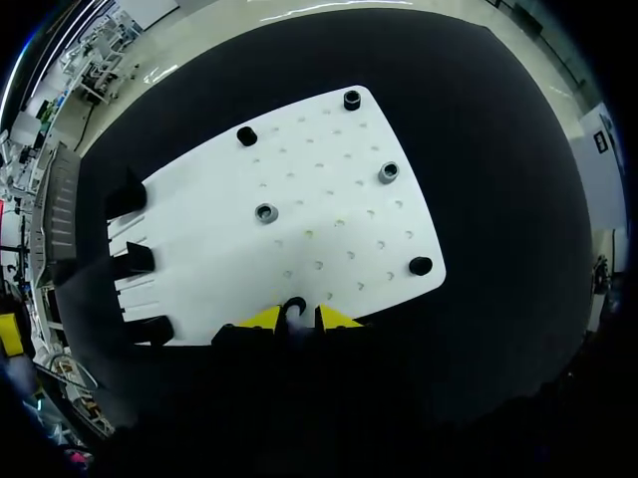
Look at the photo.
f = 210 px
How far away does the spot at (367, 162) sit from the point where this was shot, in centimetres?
It's 12.9 centimetres away.
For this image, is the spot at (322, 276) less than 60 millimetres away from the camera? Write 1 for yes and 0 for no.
0
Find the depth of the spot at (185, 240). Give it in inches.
Depth: 5.6 inches.
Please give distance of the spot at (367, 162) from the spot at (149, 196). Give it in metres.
I'd say 0.188 metres.
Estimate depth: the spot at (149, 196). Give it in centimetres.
The camera is 15.4 centimetres from the spot at (149, 196).
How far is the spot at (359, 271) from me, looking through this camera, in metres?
Its depth is about 0.124 metres.
